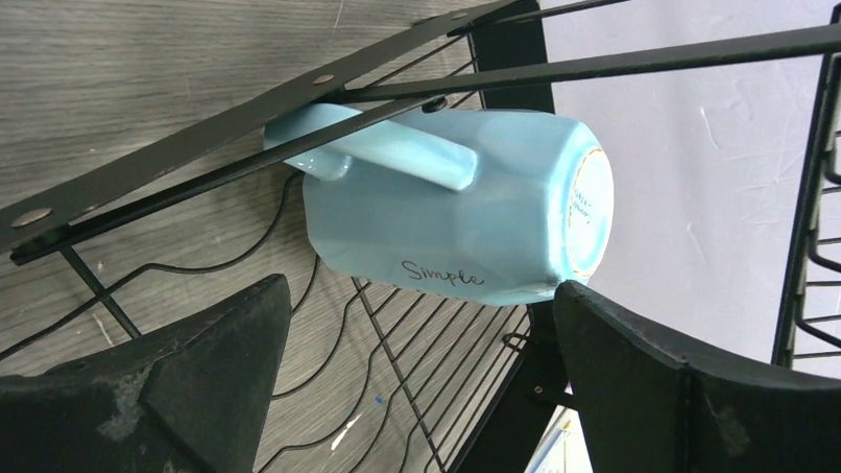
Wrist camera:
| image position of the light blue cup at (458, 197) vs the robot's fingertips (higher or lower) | Higher. |
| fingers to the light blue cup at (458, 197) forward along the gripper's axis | 0.023 m. |
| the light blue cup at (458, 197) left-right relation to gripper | Right. |
